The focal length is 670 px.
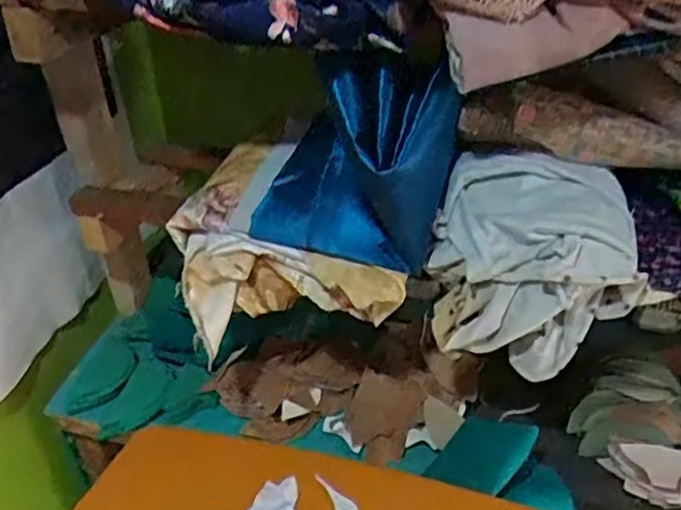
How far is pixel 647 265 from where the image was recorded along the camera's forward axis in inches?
24.55

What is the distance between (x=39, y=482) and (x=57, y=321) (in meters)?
0.233

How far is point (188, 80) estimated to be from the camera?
99.8 centimetres

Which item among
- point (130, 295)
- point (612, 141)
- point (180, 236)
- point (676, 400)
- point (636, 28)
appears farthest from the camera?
point (130, 295)

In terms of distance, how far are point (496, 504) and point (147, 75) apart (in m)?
0.777

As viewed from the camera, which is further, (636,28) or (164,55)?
(164,55)

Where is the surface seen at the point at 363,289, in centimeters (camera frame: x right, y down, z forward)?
(2.2, 3.3, 64.5)

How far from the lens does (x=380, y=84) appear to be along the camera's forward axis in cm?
61.9

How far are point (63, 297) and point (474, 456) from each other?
2.003 ft

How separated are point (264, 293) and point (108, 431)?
1.003ft

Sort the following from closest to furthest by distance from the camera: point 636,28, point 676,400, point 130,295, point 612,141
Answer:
point 636,28, point 612,141, point 676,400, point 130,295

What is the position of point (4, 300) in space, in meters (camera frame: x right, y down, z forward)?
(-0.432, 0.058, 0.863)

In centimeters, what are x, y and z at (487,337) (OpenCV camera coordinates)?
(14.0, 7.9, 64.0)

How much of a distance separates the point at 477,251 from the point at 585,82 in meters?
0.174

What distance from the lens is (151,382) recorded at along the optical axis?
2.942ft

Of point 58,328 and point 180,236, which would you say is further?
point 58,328

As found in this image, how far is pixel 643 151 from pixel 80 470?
34.84 inches

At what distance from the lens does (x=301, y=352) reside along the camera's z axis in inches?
35.33

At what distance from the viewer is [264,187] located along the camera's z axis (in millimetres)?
686

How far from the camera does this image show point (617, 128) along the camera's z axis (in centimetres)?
62.4

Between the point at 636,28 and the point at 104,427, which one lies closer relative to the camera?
the point at 636,28

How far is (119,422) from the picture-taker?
0.843 m

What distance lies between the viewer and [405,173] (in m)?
0.628
